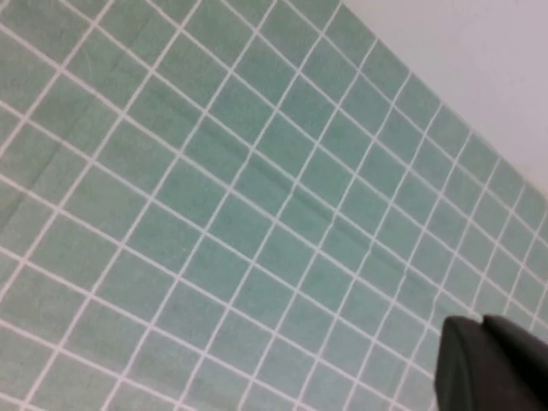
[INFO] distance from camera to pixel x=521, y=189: 57.8cm
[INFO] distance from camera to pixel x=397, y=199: 49.4cm
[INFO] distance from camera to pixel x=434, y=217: 51.7cm
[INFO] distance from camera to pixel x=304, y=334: 44.1cm
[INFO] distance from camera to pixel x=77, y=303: 35.3cm
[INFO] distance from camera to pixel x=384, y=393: 48.1cm
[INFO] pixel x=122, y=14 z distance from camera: 37.0cm
